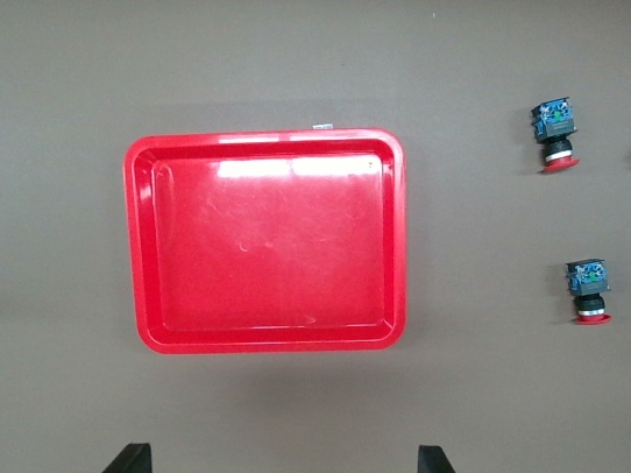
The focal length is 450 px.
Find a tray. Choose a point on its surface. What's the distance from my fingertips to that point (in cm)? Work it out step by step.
Where the fingertips would meet: pixel (286, 455), depth ≈ 16.4 cm
Tray: pixel (268, 235), depth ≈ 56.9 cm
Ahead = object depth - fingertip depth = 56.9 - 16.4 = 40.5 cm
Right of the fingertips ≈ -4.8 cm
Down from the fingertips ≈ -12.3 cm
Straight-line distance = √(ahead² + right² + down²) = √(40.5² + (-4.8)² + (-12.3)²) = 42.6 cm
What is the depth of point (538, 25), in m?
0.52
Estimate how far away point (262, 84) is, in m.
0.54
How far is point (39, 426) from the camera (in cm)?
61.7
